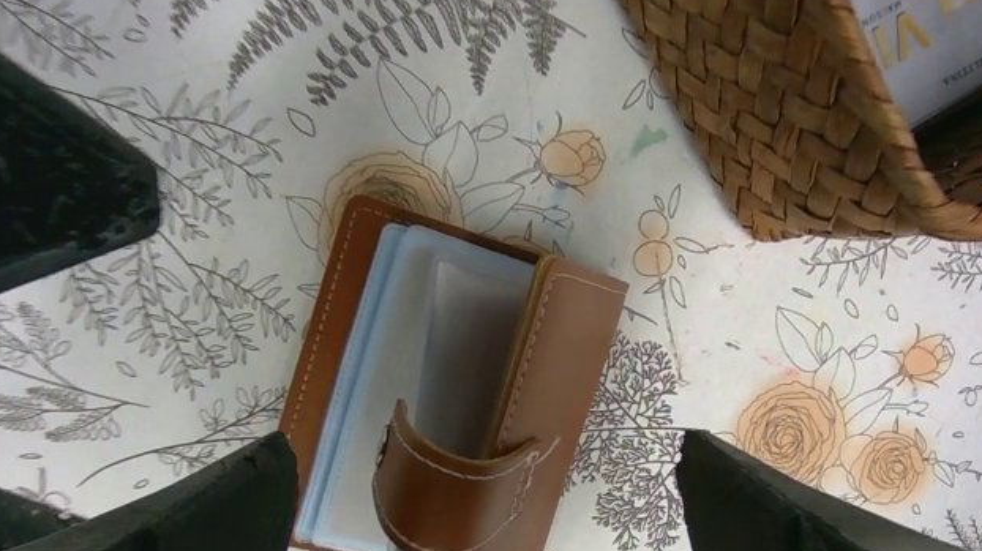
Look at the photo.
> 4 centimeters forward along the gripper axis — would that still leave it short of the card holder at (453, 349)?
no
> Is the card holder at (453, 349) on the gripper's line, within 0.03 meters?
yes
